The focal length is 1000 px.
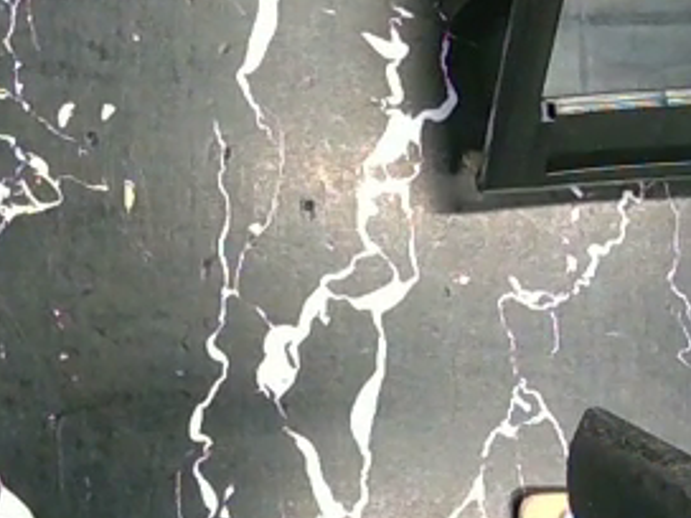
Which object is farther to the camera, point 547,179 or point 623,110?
point 547,179

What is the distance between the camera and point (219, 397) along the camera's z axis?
28.0 centimetres

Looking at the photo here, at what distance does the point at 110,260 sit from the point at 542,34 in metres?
0.131

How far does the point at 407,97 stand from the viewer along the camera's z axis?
289 millimetres

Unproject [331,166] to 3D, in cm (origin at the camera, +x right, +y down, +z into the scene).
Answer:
(-0.4, -2.6, 28.6)

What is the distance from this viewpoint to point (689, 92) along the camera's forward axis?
0.252 metres

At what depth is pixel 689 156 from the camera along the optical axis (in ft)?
0.883

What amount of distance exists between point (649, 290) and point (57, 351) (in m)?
0.171

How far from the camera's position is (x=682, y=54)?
11.62 inches

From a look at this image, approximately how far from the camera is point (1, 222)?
275mm

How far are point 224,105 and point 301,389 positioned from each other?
0.274 feet

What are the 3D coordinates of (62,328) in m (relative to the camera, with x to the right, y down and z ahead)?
(-0.080, 0.020, 0.276)

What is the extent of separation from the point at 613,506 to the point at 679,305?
0.177 m

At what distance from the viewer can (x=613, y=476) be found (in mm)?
131

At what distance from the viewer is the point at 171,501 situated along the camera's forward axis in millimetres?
277

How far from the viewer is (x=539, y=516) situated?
0.286m

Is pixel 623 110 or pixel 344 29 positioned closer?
pixel 623 110

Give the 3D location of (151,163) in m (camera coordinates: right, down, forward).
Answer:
(-0.055, -0.027, 0.281)

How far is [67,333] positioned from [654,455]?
0.193 meters

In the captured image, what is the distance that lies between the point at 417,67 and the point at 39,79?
0.352 ft
